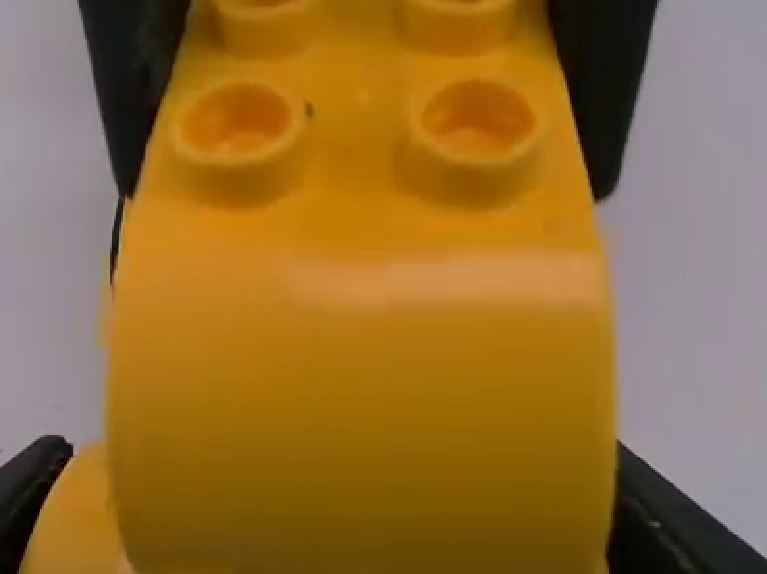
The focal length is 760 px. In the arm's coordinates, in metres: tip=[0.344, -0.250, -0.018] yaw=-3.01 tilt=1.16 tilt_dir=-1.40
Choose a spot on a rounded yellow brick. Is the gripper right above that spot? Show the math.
Rounded yellow brick: at (353, 388)
Where the gripper would land: (315, 472)
Gap right in the image ≈ 0.007 m
Gap up in the image ≈ -0.013 m, after correcting for the viewing angle (in raw pixels, the point is above the landing spot)
Image right, in the arm's axes = (cos(yaw), sin(yaw)) = (cos(-3.01), sin(-3.01)) = (-0.991, -0.131)
Image up, in the arm's axes = (-sin(yaw), cos(yaw)) = (0.131, -0.991)
Move = gap right · image right + gap up · image up = 0.007 · (-0.991, -0.131) + (-0.013) · (0.131, -0.991) = (-0.009, 0.012) m
Goal = tip + move = (0.344, -0.250) + (-0.009, 0.012) = (0.335, -0.238) m
Length of the move = √((-0.009)² + 0.012²) = 0.015 m
Lined up (within 0.02 m)? 0.015 < 0.02, so yes
